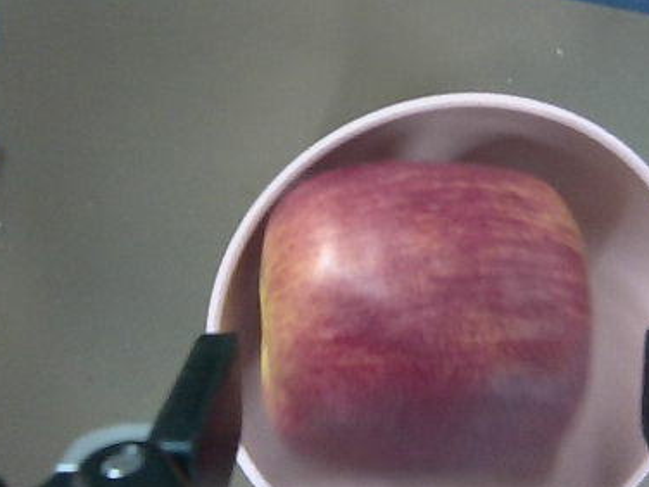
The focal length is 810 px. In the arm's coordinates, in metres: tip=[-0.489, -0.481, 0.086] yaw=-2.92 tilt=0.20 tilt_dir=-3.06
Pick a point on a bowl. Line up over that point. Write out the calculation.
Bowl: at (627, 249)
Where the gripper would land: (428, 348)
Offset right in the image ≈ 0.062 m
Offset up in the image ≈ 0.004 m
Image right, in the arm's axes = (cos(yaw), sin(yaw)) = (cos(-2.92), sin(-2.92)) = (-0.976, -0.220)
Image up, in the arm's axes = (-sin(yaw), cos(yaw)) = (0.220, -0.976)
Move = offset right × image right + offset up × image up = 0.062 × (-0.976, -0.220) + 0.004 × (0.220, -0.976) = (-0.060, -0.018) m
New position = tip + move = (-0.489, -0.481) + (-0.060, -0.018) = (-0.549, -0.499) m
Length of the move = √((-0.060)² + (-0.018)²) = 0.063 m
Already lined up (within 0.02 m)? 0.063 ≥ 0.02, so no
